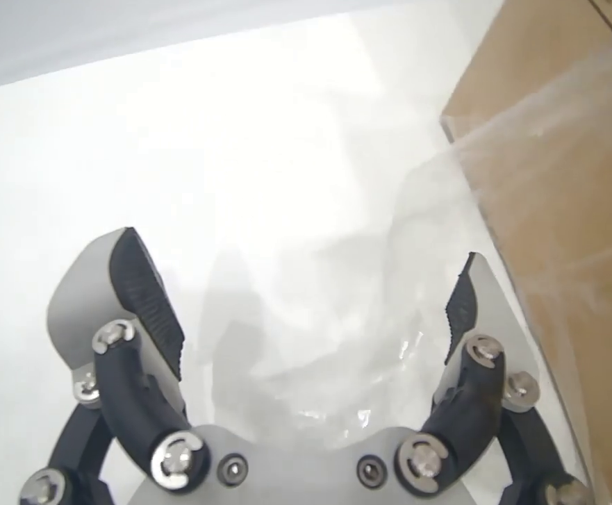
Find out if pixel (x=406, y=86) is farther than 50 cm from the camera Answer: no
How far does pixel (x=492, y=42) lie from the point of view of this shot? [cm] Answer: about 15.1 cm
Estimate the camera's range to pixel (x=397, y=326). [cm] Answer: about 17.1 cm
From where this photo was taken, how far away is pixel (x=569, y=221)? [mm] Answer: about 132 mm
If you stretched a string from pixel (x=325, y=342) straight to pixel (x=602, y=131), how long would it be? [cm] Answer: about 14.0 cm
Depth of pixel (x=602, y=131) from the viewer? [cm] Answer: about 10.9 cm
